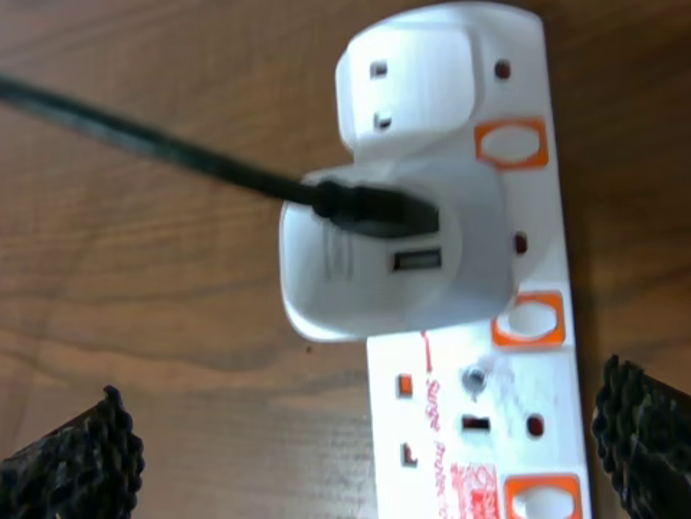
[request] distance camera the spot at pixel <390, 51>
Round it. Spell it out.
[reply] Six inches.
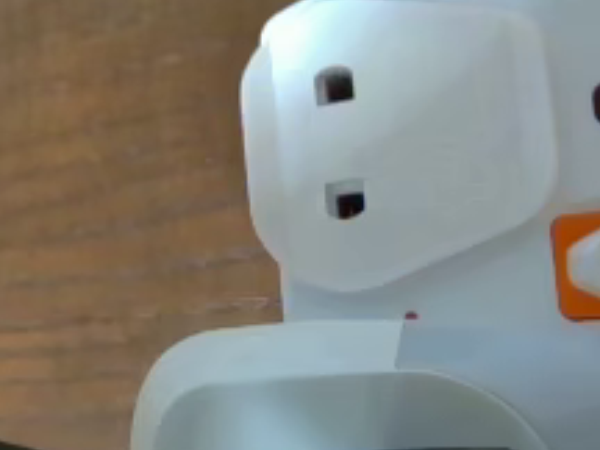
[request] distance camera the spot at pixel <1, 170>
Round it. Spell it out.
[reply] Eight inches.
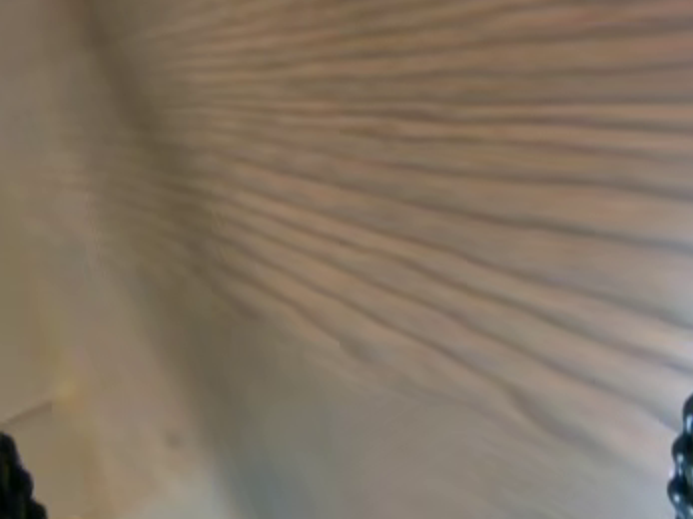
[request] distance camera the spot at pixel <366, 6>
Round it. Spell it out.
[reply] Seven inches.
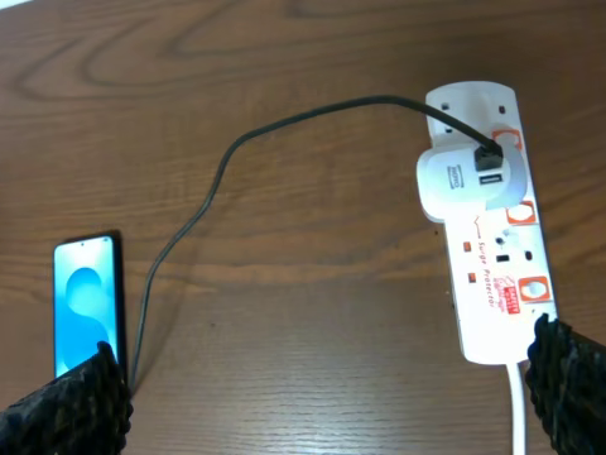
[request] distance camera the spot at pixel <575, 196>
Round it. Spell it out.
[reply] Twelve inches.
